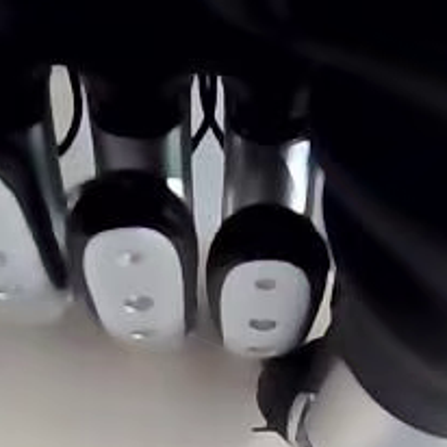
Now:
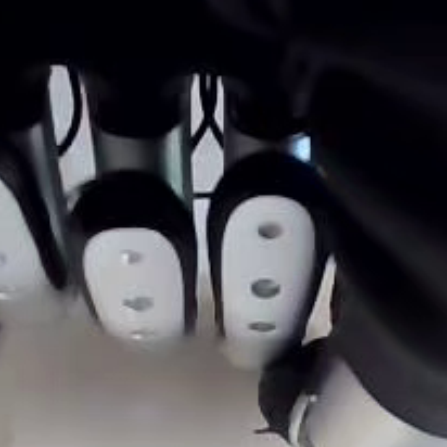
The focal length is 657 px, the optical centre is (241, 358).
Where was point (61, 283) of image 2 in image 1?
on the gripper
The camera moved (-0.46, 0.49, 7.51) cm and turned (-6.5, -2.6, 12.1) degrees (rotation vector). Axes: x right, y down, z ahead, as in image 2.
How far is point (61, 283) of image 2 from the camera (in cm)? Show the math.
Match in image 1: it moves with the camera, so can't triangulate
Depth by eye ≈ 10.6 cm
